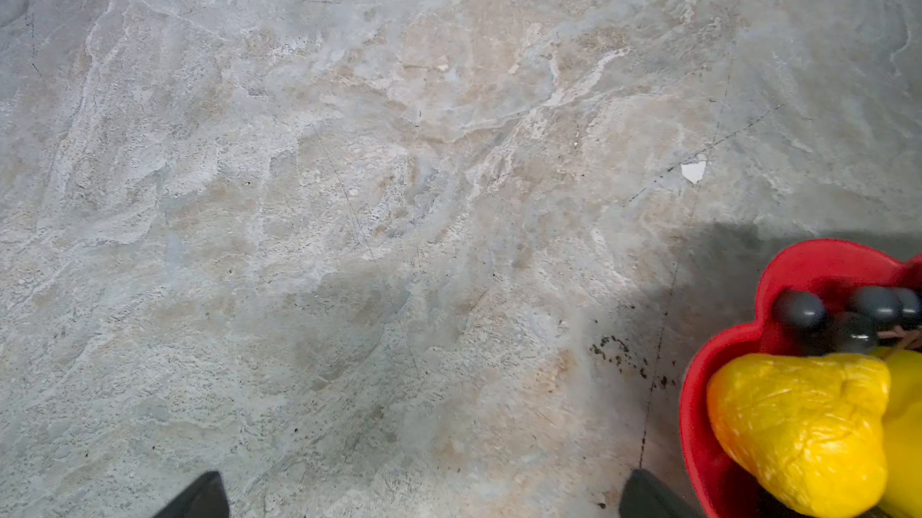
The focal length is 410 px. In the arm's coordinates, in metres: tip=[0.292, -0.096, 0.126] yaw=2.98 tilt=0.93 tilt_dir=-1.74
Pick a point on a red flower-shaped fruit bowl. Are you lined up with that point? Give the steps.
Red flower-shaped fruit bowl: pixel (826, 267)
Spot straight below the gripper: (417, 482)
Error right in the picture ≈ 0.202 m
Error up in the picture ≈ 0.087 m
Picture right, in the arm's axes = (cos(yaw), sin(yaw)) = (cos(2.98), sin(2.98)) = (-0.987, 0.161)
Picture up, in the arm's axes = (-sin(yaw), cos(yaw)) = (-0.161, -0.987)
Move = error right × picture right + error up × picture up = 0.202 × (-0.987, 0.161) + 0.087 × (-0.161, -0.987) = (-0.213, -0.053) m
Goal = tip + move = (0.292, -0.096) + (-0.213, -0.053) = (0.079, -0.149) m
Distance to move = √((-0.213)² + (-0.053)²) = 0.219 m
Lined up (within 0.02 m)? 0.219 ≥ 0.02, so no
